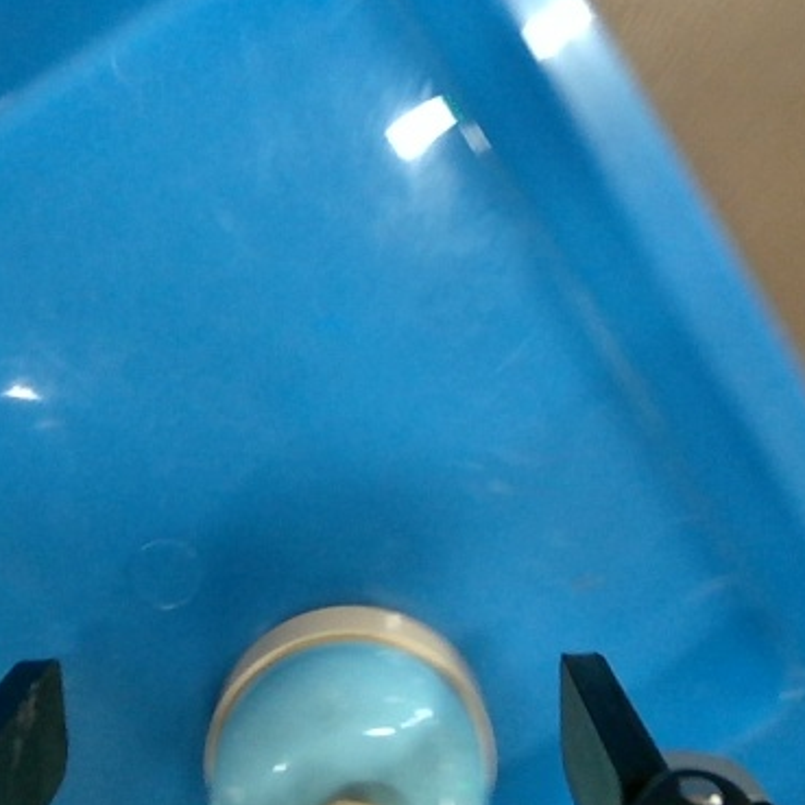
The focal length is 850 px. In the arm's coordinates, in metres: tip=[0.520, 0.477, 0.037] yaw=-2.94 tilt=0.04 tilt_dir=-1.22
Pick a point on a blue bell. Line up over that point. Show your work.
Blue bell: at (352, 766)
Spot straight below the gripper: (318, 621)
Gap right in the picture: about 0.007 m
Gap up in the picture: about -0.021 m
Picture right, in the arm's axes = (cos(yaw), sin(yaw)) = (cos(-2.94), sin(-2.94)) = (-0.980, -0.200)
Picture up, in the arm's axes = (-sin(yaw), cos(yaw)) = (0.200, -0.980)
Move = gap right * picture right + gap up * picture up = 0.007 * (-0.980, -0.200) + (-0.021) * (0.200, -0.980) = (-0.011, 0.019) m
Target = tip + move = (0.520, 0.477) + (-0.011, 0.019) = (0.509, 0.496) m
Length of the move = sqrt((-0.011)^2 + 0.019^2) = 0.022 m
Lined up before the move (within 0.02 m)? 0.022 >= 0.02, so no
